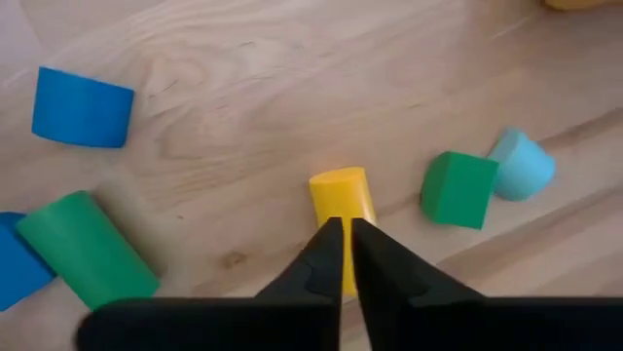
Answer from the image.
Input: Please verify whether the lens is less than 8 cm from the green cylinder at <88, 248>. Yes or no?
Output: No.
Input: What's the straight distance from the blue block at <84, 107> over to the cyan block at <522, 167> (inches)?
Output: ~8.6 in.
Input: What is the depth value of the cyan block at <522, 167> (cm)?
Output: ~17.0 cm.
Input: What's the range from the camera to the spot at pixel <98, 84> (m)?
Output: ~0.139 m.
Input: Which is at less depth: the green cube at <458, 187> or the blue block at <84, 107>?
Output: The blue block.
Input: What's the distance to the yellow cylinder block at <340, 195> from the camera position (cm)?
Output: ~15.2 cm.
